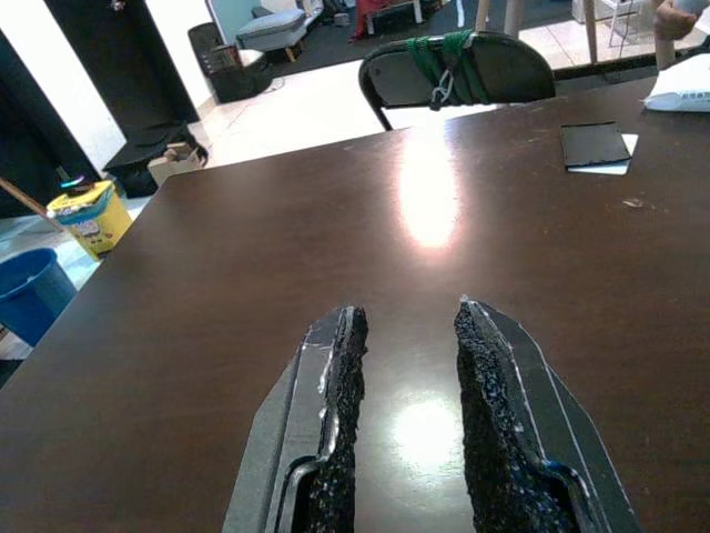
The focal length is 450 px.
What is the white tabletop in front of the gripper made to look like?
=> The tabletop is dark brown, not white.
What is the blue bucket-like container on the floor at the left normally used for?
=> It is normally used for holding trash or other items.
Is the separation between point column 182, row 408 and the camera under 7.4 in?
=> No.
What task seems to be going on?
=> The open gripper is held over a mostly empty table, but it isn't clear what task it is doing.
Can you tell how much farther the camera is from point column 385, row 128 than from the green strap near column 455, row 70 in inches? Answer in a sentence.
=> With the green strap near column 455, row 70 set to zero depth, point column 385, row 128 sits at 8.3 in.
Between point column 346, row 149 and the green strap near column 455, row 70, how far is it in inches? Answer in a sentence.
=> The straight-line distance between the green strap near column 455, row 70 and point column 346, row 149 is 14.1 in.
